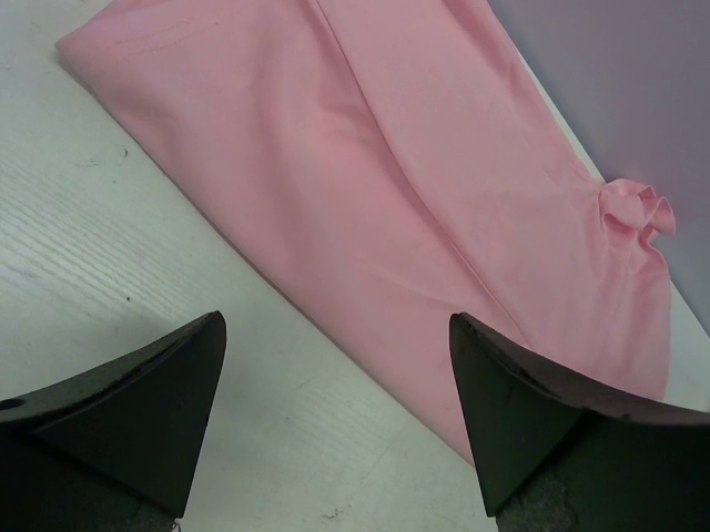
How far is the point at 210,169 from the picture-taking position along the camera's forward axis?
8.96 inches

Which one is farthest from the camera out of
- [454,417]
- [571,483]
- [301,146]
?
[454,417]

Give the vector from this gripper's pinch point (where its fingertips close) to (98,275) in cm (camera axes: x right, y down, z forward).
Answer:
(-11.0, -1.5, 4.7)

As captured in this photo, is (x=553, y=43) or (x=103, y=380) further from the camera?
(x=553, y=43)

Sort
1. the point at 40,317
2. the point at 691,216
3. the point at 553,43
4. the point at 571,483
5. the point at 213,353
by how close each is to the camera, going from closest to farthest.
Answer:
the point at 571,483, the point at 213,353, the point at 40,317, the point at 553,43, the point at 691,216

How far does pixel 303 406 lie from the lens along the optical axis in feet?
0.821

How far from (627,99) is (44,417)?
1.584 ft

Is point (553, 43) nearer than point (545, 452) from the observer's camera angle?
No

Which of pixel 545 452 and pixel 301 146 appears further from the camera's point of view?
pixel 301 146

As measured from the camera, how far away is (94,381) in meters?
0.087

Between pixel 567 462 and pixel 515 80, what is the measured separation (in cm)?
39.4

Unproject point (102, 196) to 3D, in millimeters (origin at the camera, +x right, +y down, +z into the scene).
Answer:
(-115, -34, 199)

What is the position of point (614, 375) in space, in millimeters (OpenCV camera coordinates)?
(277, 111, 458)

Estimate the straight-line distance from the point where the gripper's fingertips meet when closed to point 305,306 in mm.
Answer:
106

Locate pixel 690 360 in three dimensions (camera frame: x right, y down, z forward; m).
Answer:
(0.458, 0.122, 0.584)

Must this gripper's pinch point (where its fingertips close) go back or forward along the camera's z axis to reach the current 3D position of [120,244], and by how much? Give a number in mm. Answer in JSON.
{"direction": "forward", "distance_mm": 53}

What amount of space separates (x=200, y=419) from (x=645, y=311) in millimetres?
546

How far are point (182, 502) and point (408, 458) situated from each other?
0.208 metres

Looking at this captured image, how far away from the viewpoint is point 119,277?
7.90 inches

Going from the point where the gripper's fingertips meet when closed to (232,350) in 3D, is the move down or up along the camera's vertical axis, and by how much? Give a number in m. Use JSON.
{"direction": "down", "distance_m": 0.025}

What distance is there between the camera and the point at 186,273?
0.717 feet

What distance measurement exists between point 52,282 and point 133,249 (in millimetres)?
35

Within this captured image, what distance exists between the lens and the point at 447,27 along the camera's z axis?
13.44 inches

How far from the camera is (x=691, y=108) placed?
378mm

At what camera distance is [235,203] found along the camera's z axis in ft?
0.768

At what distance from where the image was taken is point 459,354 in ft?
0.444

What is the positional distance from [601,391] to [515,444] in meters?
0.021
